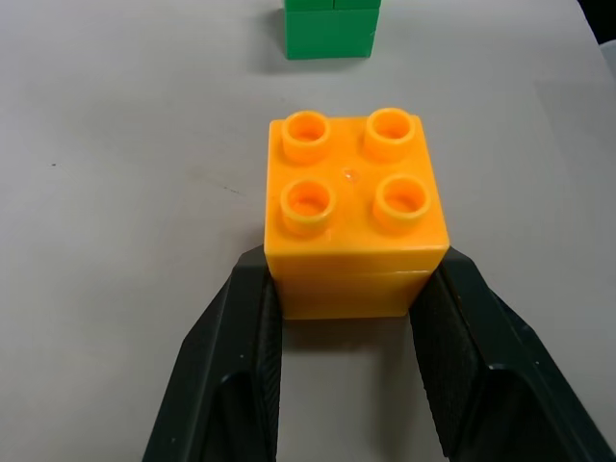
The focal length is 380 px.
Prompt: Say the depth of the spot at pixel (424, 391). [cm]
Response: Estimated at 8.4cm.

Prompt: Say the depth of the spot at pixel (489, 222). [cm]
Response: Estimated at 10.5cm.

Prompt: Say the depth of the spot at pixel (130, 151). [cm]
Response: Estimated at 11.7cm.

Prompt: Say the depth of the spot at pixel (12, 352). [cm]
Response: Estimated at 9.0cm.

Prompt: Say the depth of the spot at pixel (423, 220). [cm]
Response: Estimated at 6.9cm.

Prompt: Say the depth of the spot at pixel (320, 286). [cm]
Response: Estimated at 7.9cm.

